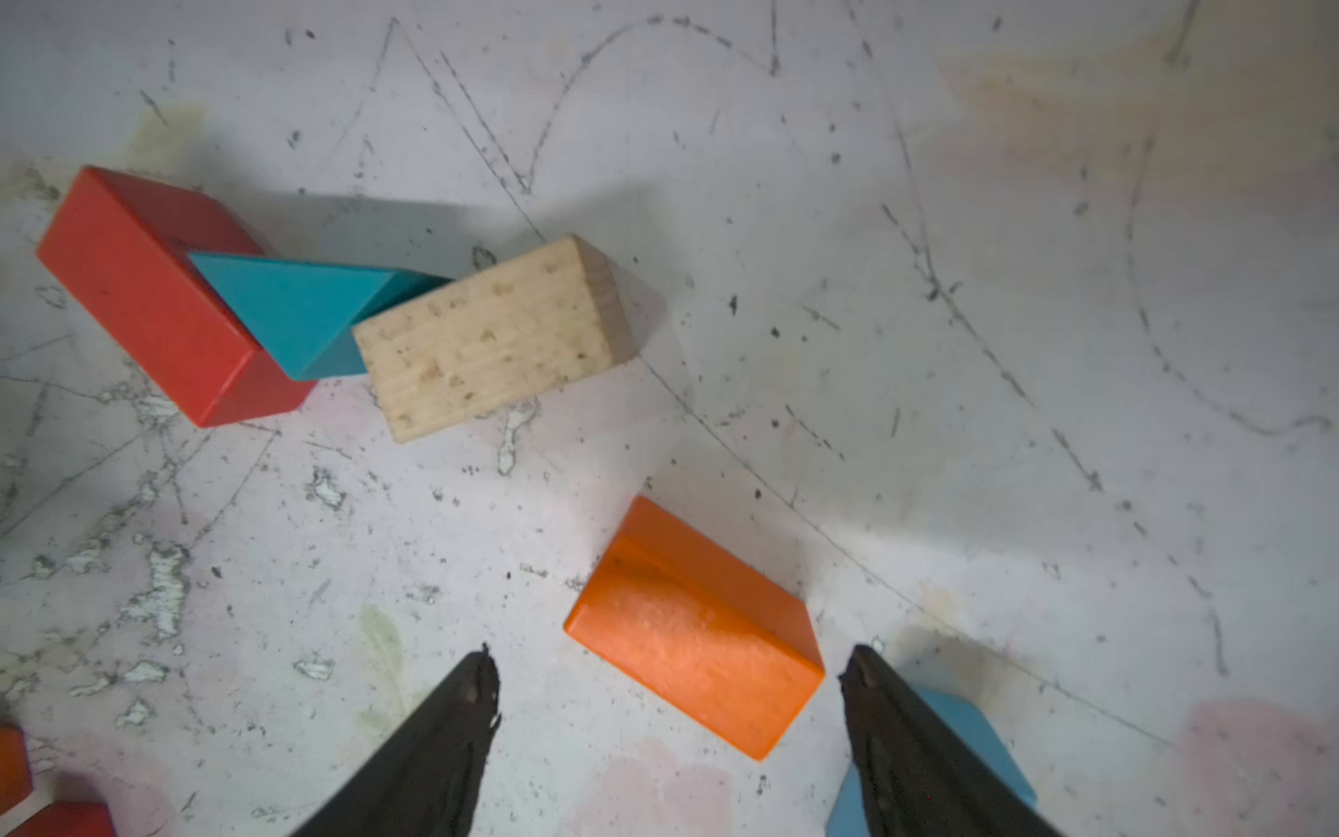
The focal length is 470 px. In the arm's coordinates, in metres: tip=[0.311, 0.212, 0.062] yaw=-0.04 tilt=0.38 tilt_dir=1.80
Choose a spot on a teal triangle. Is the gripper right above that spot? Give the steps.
Teal triangle: at (300, 303)
Where the gripper would land: (675, 622)
Offset right in the image ≈ -0.092 m
Offset up in the image ≈ 0.072 m
Image right, in the arm's axes = (cos(yaw), sin(yaw)) = (cos(-0.04), sin(-0.04)) = (0.999, -0.040)
Image up, in the arm's axes = (-sin(yaw), cos(yaw)) = (0.040, 0.999)
Move = offset right × image right + offset up × image up = -0.092 × (0.999, -0.040) + 0.072 × (0.040, 0.999) = (-0.089, 0.076) m
Target = tip + move = (0.311, 0.212) + (-0.089, 0.076) = (0.222, 0.288) m
Distance to move = √((-0.089)² + 0.076²) = 0.117 m
Lined up (within 0.02 m)? 0.117 ≥ 0.02, so no
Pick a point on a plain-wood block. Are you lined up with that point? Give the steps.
Plain-wood block: at (518, 329)
Where the gripper would land: (675, 622)
Offset right in the image ≈ -0.037 m
Offset up in the image ≈ 0.067 m
Image right, in the arm's axes = (cos(yaw), sin(yaw)) = (cos(-0.04), sin(-0.04)) = (0.999, -0.040)
Image up, in the arm's axes = (-sin(yaw), cos(yaw)) = (0.040, 0.999)
Move = offset right × image right + offset up × image up = -0.037 × (0.999, -0.040) + 0.067 × (0.040, 0.999) = (-0.034, 0.068) m
Target = tip + move = (0.311, 0.212) + (-0.034, 0.068) = (0.277, 0.280) m
Distance to move = √((-0.034)² + 0.068²) = 0.076 m
Lined up (within 0.02 m)? 0.076 ≥ 0.02, so no
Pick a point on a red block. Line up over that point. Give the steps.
Red block: at (127, 224)
Where the gripper would land: (675, 622)
Offset right in the image ≈ -0.137 m
Offset up in the image ≈ 0.090 m
Image right, in the arm's axes = (cos(yaw), sin(yaw)) = (cos(-0.04), sin(-0.04)) = (0.999, -0.040)
Image up, in the arm's axes = (-sin(yaw), cos(yaw)) = (0.040, 0.999)
Move = offset right × image right + offset up × image up = -0.137 × (0.999, -0.040) + 0.090 × (0.040, 0.999) = (-0.133, 0.095) m
Target = tip + move = (0.311, 0.212) + (-0.133, 0.095) = (0.178, 0.307) m
Distance to move = √((-0.133)² + 0.095²) = 0.163 m
Already lined up (within 0.02 m)? 0.163 ≥ 0.02, so no
